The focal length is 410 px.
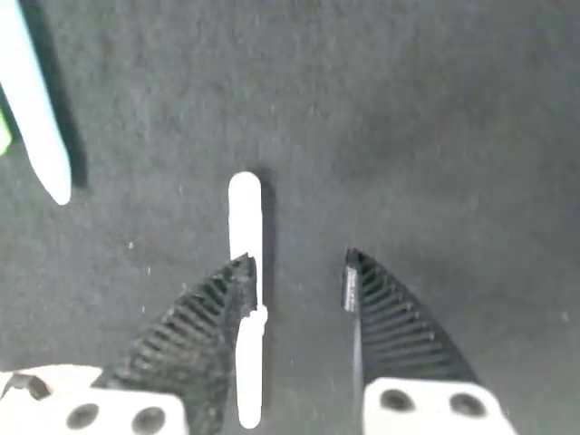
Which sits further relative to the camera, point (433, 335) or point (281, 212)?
point (281, 212)

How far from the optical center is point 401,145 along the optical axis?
5.39 inches

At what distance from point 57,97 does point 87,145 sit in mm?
18

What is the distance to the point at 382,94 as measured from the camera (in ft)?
0.423

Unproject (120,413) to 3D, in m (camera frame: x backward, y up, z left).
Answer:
(-0.073, -0.036, 0.029)

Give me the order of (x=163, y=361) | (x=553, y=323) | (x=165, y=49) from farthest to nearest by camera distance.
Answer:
(x=553, y=323)
(x=165, y=49)
(x=163, y=361)

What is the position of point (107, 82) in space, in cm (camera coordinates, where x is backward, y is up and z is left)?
(-13.6, 4.3, 5.8)

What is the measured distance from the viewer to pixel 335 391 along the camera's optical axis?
0.205 metres

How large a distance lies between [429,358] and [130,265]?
13.1 centimetres

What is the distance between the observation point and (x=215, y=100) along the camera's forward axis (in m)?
0.135

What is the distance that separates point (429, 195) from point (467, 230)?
2.1cm

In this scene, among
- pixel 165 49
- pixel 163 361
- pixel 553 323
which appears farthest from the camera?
pixel 553 323

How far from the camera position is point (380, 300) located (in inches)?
4.12

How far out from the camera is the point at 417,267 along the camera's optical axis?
0.161 metres

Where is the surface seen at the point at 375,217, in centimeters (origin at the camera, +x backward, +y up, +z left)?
(-15.2, -0.2, -3.4)

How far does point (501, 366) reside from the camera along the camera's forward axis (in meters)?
0.184

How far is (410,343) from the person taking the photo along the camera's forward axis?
0.091m

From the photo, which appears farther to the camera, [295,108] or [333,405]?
[333,405]

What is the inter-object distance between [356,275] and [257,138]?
2.28 inches

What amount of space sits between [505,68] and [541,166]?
36mm

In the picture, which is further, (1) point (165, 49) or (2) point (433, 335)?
(1) point (165, 49)

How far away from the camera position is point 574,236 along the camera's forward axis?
0.148m

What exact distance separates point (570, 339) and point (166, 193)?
177 millimetres
